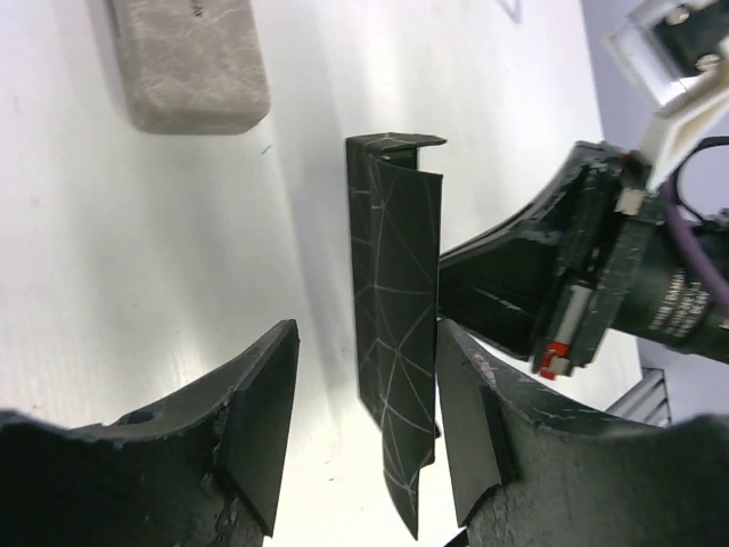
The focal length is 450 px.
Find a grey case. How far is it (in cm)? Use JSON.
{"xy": [194, 74], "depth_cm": 21.5}
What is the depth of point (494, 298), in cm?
21.9
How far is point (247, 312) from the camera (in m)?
0.257
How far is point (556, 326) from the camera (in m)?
0.192
